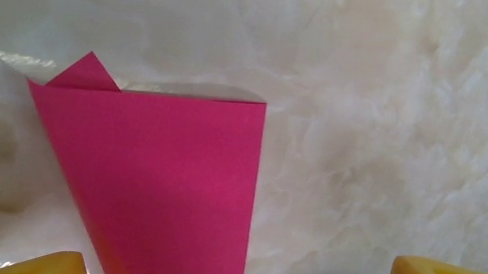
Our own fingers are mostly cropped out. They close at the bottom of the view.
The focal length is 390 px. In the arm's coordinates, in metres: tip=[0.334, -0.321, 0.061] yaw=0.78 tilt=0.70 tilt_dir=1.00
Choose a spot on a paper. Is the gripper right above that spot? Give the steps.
Paper: pixel (159, 166)
Where the gripper would land: (154, 205)
Offset right in the image ≈ 0.003 m
Offset up in the image ≈ 0.013 m
Image right, in the arm's axes = (cos(yaw), sin(yaw)) = (cos(0.78), sin(0.78)) = (0.711, 0.703)
Image up, in the arm's axes = (-sin(yaw), cos(yaw)) = (-0.703, 0.711)
Move = offset right · image right + offset up · image up = 0.003 · (0.711, 0.703) + 0.013 · (-0.703, 0.711) = (-0.007, 0.011) m
New position = tip + move = (0.334, -0.321) + (-0.007, 0.011) = (0.327, -0.310) m
Length of the move = √((-0.007)² + 0.011²) = 0.013 m
Lined up (within 0.02 m)? 0.013 < 0.02, so yes
